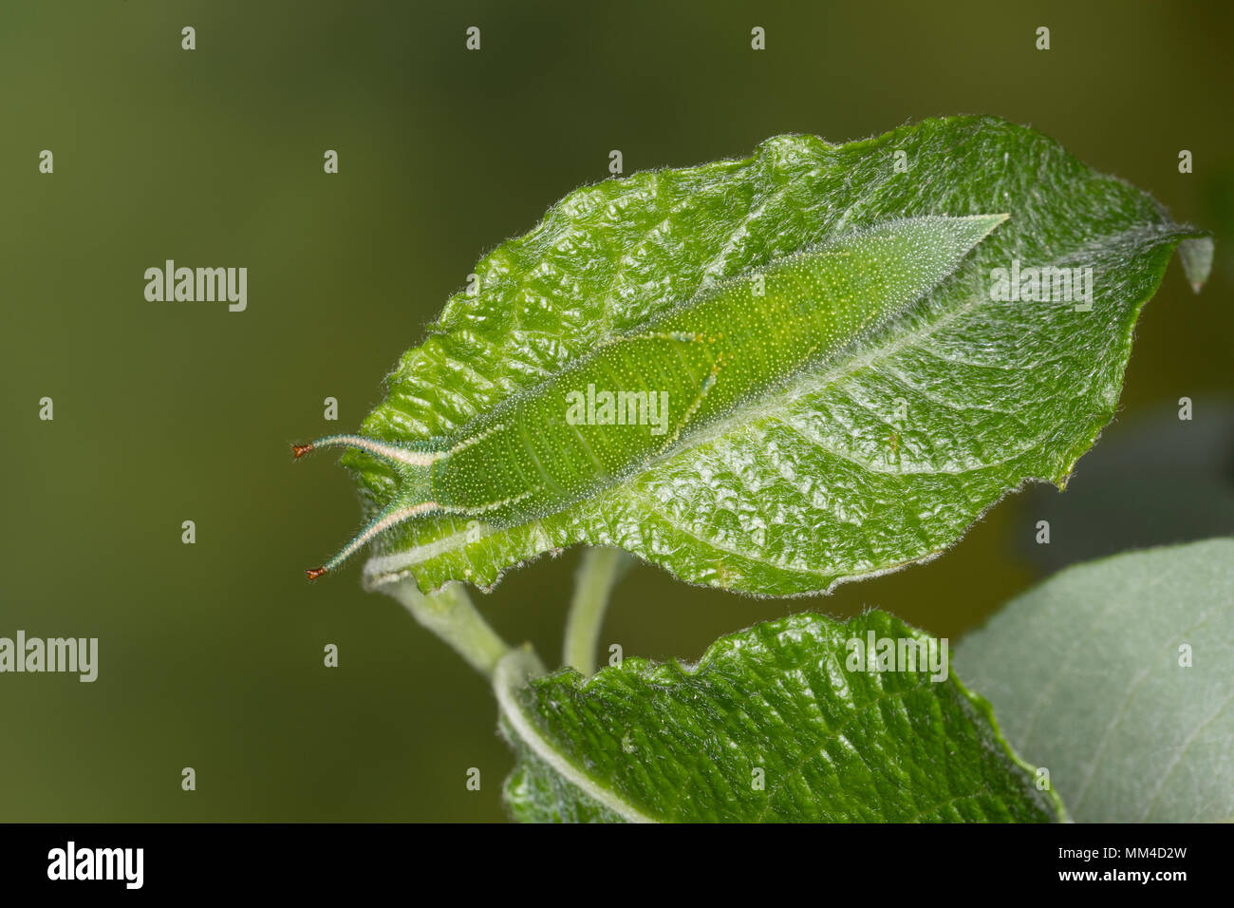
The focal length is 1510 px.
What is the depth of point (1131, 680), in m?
0.09
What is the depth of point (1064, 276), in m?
0.08
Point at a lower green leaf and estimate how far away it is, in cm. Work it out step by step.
Location: (766, 735)
Edges: (505, 735), (1003, 740)
Apparent span = sqrt((1003 - 505)^2 + (740 - 735)^2) = 498 px
Physical span ≈ 2.5 cm
Distance = focal length * physical span / apparent span = 1510 * 2.5 / 498 = 7.6 cm
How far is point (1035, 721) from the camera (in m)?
0.09
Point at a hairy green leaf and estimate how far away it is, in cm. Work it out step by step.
Location: (832, 420)
Edges: (350, 463), (1202, 259)
Apparent span = sqrt((1202 - 350)^2 + (463 - 259)^2) = 876 px
Physical span ≈ 4.5 cm
Distance = focal length * physical span / apparent span = 1510 * 4.5 / 876 = 7.8 cm
